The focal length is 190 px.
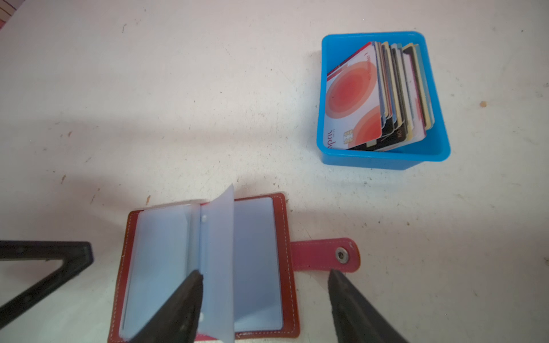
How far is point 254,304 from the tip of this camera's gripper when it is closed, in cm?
7.3

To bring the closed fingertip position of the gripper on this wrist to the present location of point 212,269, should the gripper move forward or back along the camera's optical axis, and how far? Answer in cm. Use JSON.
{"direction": "forward", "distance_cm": 6.3}

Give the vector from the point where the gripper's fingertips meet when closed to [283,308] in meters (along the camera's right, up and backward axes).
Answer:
(0.017, -0.050, -0.054)

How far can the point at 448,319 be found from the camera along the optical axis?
0.14m

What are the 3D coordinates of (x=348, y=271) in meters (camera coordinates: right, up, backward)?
(0.058, -0.064, -0.130)

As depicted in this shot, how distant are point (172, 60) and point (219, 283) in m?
0.29

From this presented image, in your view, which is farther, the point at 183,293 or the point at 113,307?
the point at 113,307

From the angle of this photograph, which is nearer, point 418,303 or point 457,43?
point 418,303

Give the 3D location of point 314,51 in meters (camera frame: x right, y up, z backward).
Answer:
(0.067, 0.145, -0.250)

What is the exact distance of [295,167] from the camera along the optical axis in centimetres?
19.3

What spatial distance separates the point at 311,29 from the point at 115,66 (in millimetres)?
298

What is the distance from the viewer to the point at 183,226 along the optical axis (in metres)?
0.18

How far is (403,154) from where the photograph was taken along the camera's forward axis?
14.3 centimetres

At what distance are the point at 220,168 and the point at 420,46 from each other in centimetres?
22.0

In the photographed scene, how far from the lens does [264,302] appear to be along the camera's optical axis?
15.0cm

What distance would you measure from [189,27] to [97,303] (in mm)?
355

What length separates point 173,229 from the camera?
0.18m

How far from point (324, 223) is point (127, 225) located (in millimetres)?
187

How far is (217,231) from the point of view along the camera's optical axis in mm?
167

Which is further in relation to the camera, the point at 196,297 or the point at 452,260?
the point at 452,260

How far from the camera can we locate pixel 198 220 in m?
0.18

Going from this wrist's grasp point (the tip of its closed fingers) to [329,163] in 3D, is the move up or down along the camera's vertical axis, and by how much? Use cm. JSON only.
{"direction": "up", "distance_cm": 5.7}

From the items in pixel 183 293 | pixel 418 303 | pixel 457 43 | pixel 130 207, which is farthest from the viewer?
pixel 457 43

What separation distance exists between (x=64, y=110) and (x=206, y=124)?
0.732ft

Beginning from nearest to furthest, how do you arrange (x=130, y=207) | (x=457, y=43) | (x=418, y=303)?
(x=418, y=303)
(x=130, y=207)
(x=457, y=43)

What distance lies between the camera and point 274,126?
215mm

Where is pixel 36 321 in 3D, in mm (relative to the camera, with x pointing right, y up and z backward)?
(-206, -129, -174)
